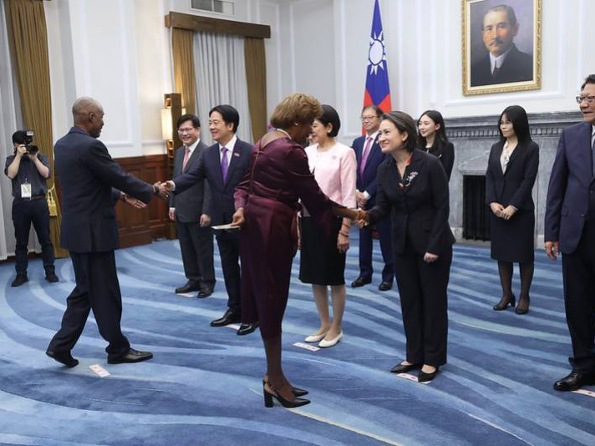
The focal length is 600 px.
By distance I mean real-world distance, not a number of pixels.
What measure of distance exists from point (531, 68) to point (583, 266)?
4341 mm

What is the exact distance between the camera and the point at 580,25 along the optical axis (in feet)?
20.8

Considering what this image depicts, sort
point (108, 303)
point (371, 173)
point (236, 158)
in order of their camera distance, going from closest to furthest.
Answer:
point (108, 303) < point (236, 158) < point (371, 173)

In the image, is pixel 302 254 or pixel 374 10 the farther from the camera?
pixel 374 10

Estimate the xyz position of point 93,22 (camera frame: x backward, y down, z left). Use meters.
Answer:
(-7.48, -2.50, 2.54)

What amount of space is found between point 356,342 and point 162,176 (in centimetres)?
519

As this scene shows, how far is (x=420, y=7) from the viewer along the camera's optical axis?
7557mm

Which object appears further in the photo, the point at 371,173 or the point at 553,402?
the point at 371,173

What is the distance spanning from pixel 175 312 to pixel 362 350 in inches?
70.7

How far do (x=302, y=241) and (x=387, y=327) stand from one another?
39.8 inches

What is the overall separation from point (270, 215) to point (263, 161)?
0.26 meters

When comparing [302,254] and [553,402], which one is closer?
[553,402]

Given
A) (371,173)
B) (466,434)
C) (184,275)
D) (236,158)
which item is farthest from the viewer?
(184,275)

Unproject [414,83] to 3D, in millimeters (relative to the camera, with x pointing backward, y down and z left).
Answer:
(-7757, -1816, -1522)

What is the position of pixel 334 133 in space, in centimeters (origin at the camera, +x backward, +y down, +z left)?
(-385, -58, -24)

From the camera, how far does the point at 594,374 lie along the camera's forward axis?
10.3 feet

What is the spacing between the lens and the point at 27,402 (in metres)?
3.32

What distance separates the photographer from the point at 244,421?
2949mm

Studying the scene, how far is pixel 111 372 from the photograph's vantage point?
12.1ft

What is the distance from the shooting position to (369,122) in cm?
500

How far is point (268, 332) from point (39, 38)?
19.0 feet

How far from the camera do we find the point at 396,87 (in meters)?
7.94

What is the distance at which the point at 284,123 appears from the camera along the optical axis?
291cm
